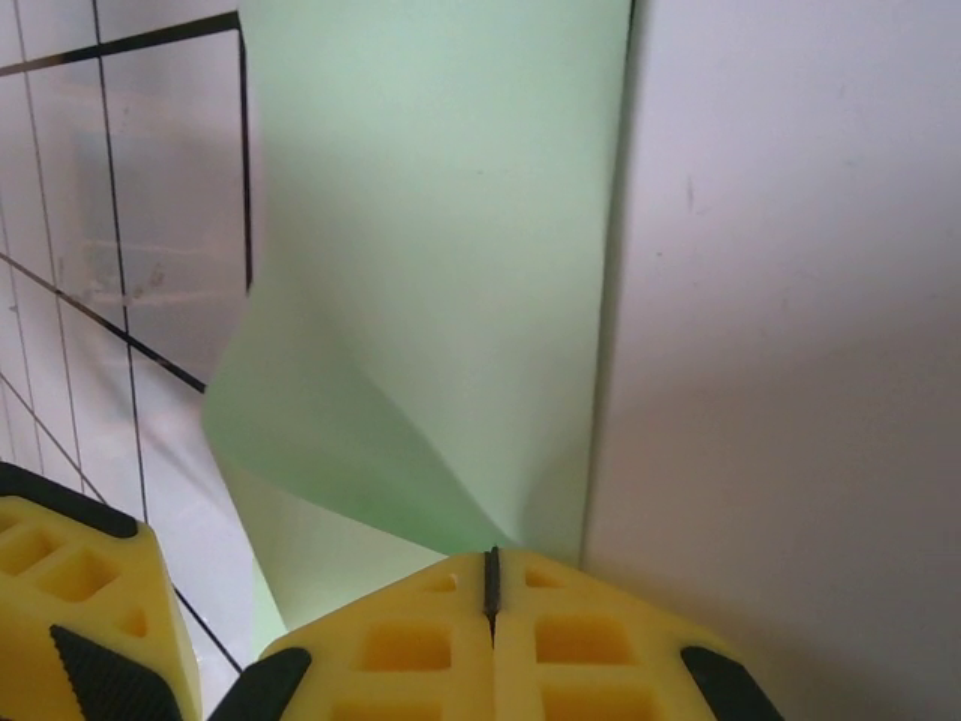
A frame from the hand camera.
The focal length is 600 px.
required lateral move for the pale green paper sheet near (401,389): left
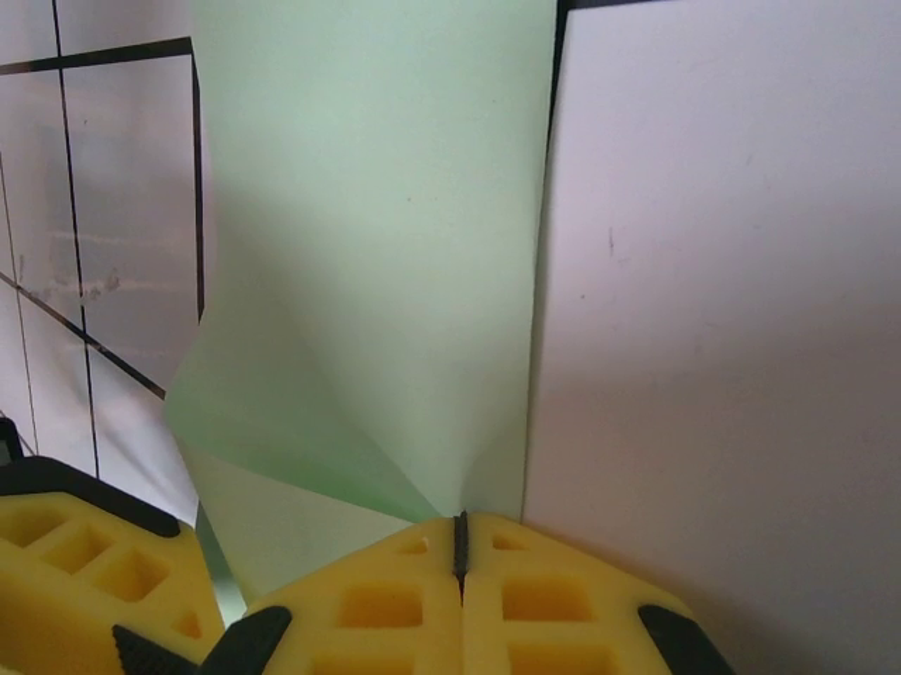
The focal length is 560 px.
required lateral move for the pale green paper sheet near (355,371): left
